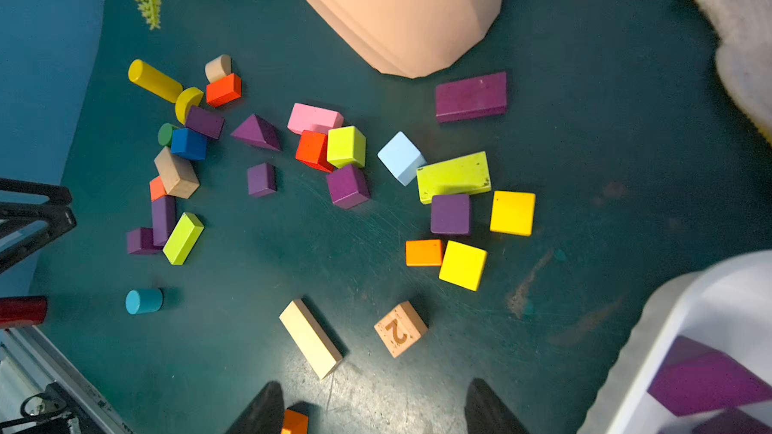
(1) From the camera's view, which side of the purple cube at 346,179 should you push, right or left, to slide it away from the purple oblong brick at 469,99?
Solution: Right.
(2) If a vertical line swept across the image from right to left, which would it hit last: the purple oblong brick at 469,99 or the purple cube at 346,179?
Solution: The purple cube.
